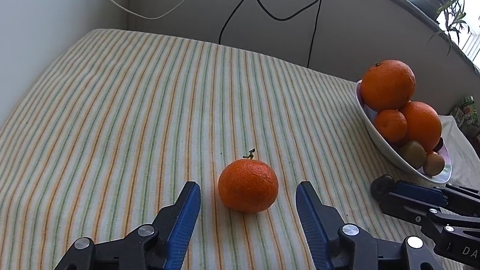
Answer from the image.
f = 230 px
Suppose the plum got nudged directly away from the small mandarin at (247, 185). Would it move to the right or left in the image? right
In a left-right mirrored copy of the photo, which side of the plum is the small mandarin at (247, 185) on, right or left? right
For the quickest grab of the striped cloth at (104, 122), should the gripper parked at the right or left edge of the picture be used? left
